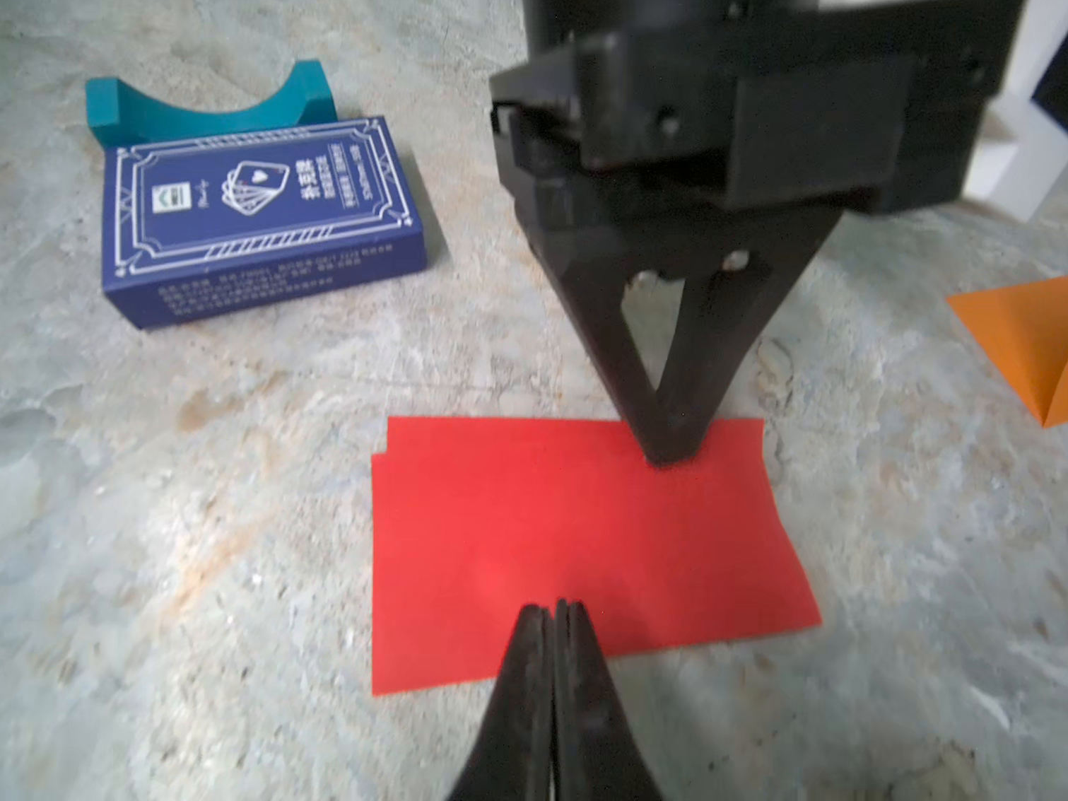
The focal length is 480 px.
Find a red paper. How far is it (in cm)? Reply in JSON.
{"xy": [519, 510], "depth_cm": 13.8}
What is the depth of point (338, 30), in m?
0.241
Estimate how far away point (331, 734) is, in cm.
10.8
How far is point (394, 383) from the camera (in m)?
0.153
